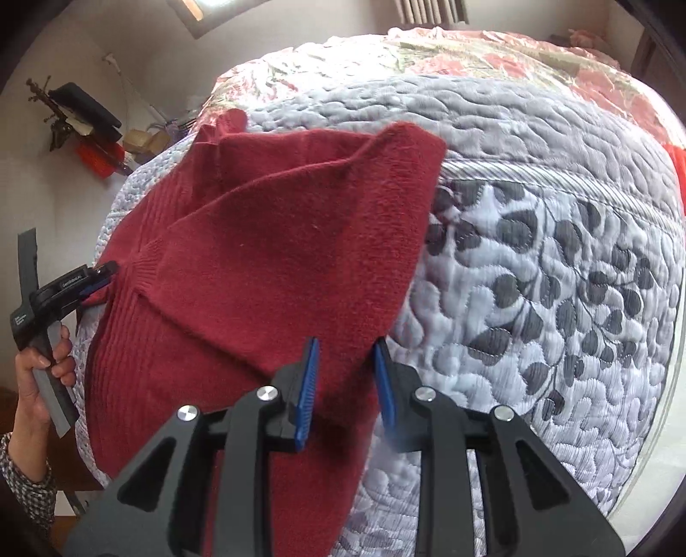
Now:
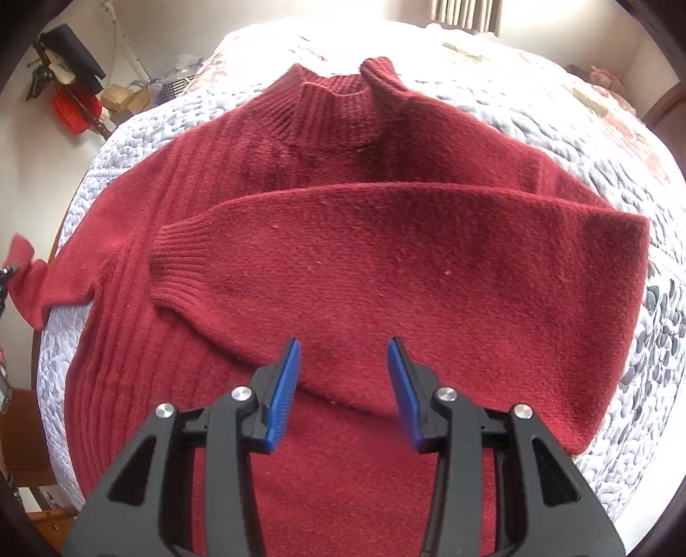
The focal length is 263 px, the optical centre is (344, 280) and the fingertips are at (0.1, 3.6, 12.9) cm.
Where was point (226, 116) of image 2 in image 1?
[173, 170]
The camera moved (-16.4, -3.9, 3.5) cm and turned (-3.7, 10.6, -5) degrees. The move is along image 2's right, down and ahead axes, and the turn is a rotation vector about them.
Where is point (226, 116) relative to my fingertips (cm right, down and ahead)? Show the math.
In image 1: (173, 170)
Lens distortion: too large to triangulate
Depth by eye ≈ 19.8 cm
Right of the camera ≈ -11.4 cm
Down from the camera ≈ -15.8 cm
From the fingertips = (right, down, depth) − fingertips = (-11.4, -15.8, 19.8) − (0.1, 3.6, 12.9) = (-11.5, -19.4, 6.9) cm
Between the fingers? no
